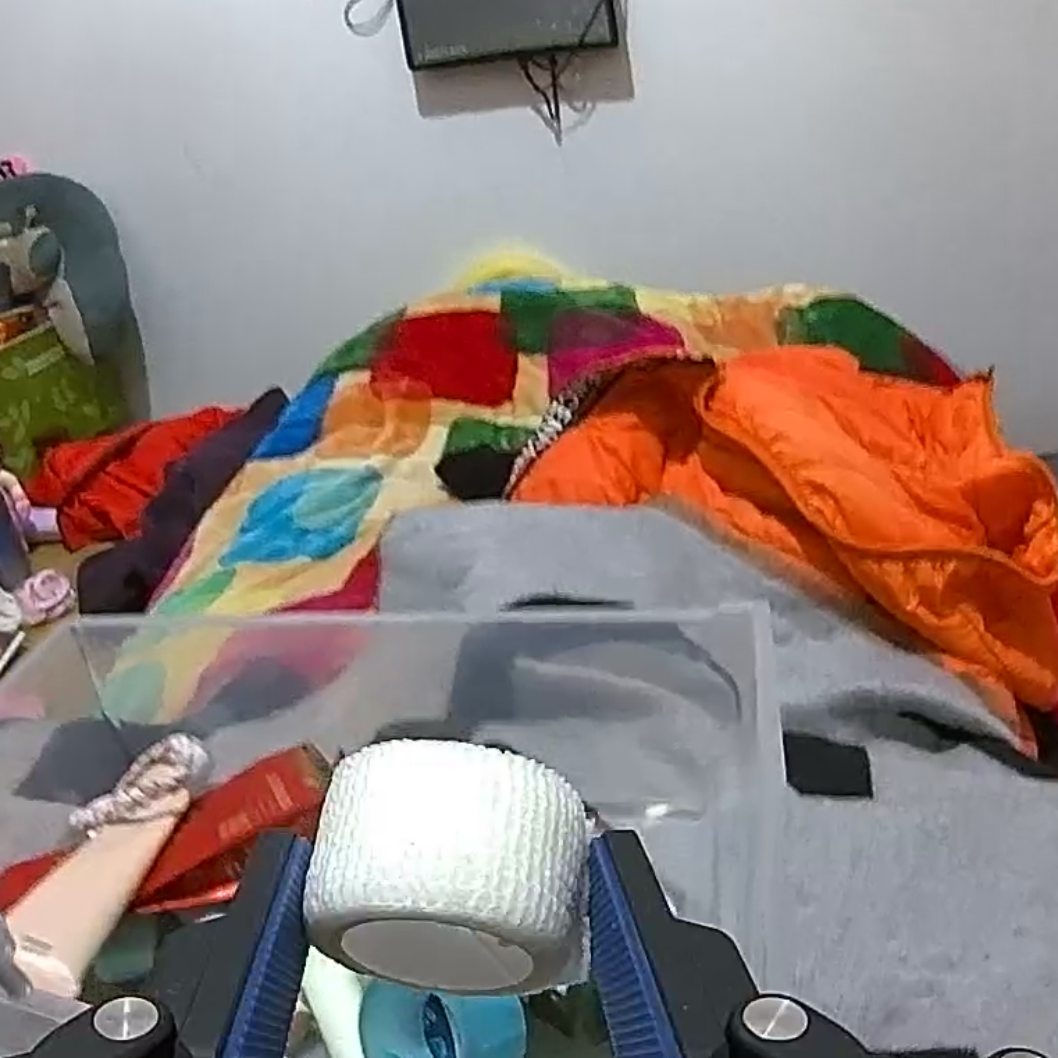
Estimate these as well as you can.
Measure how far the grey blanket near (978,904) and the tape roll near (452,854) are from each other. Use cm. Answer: 20.2
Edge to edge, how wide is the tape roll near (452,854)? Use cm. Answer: 3.6
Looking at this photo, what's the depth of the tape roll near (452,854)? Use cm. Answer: 10.3
